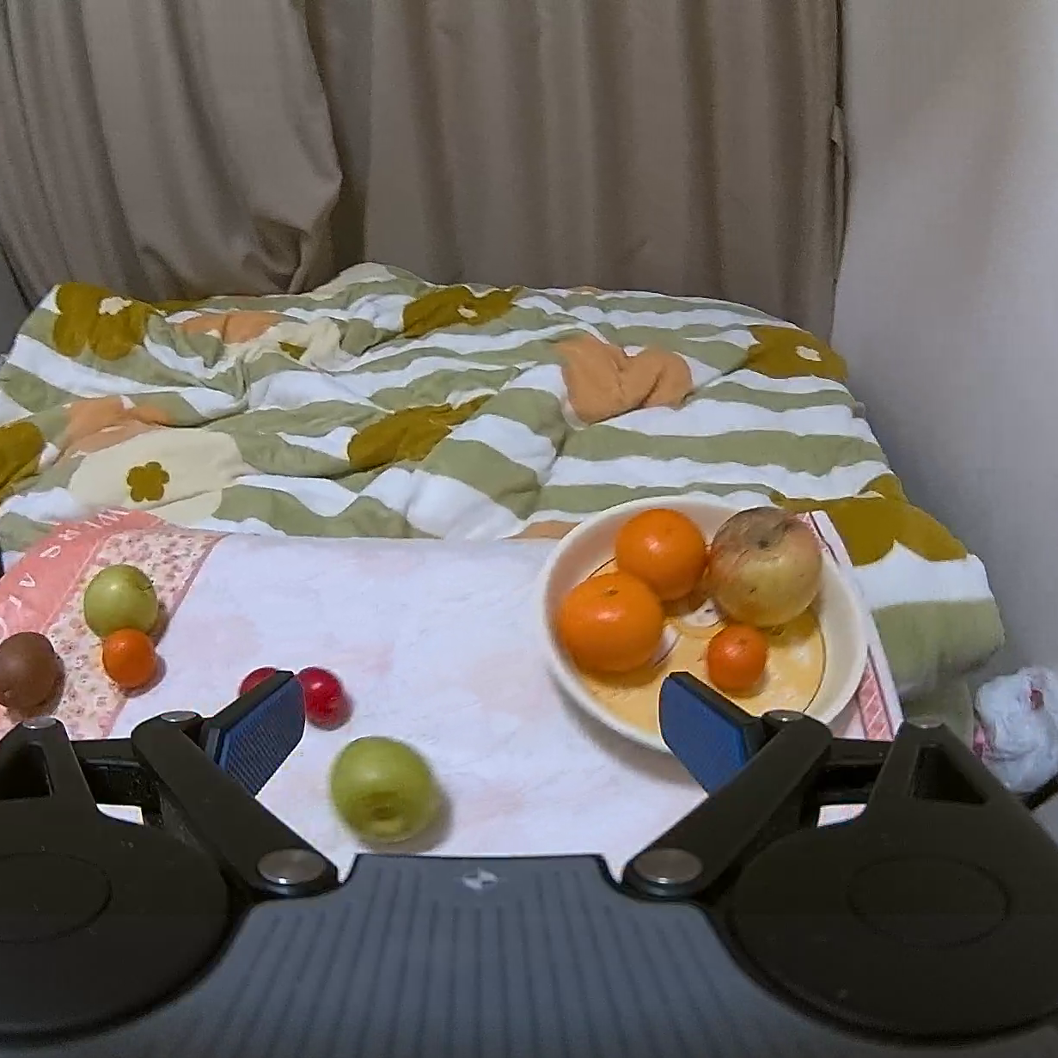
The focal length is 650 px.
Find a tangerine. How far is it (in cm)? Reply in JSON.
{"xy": [608, 622], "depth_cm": 33.1}
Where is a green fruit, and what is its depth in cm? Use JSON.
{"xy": [384, 793], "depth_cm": 26.6}
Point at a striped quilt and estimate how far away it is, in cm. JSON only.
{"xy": [384, 401], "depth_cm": 98.4}
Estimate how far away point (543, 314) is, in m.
1.14
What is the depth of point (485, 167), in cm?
126.0
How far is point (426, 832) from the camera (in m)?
0.29
